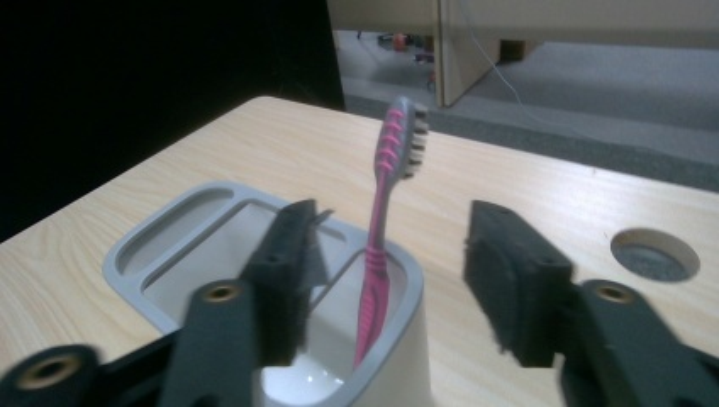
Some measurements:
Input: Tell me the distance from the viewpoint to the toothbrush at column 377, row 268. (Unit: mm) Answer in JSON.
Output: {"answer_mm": 147}
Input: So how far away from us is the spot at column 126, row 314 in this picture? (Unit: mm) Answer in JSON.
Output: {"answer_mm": 298}
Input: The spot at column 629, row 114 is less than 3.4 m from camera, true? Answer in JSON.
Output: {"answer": true}
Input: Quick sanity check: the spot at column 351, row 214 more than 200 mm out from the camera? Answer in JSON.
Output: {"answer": true}
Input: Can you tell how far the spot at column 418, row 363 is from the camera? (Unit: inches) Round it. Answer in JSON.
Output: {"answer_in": 6}
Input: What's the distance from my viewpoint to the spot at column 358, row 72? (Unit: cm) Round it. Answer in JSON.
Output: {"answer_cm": 222}
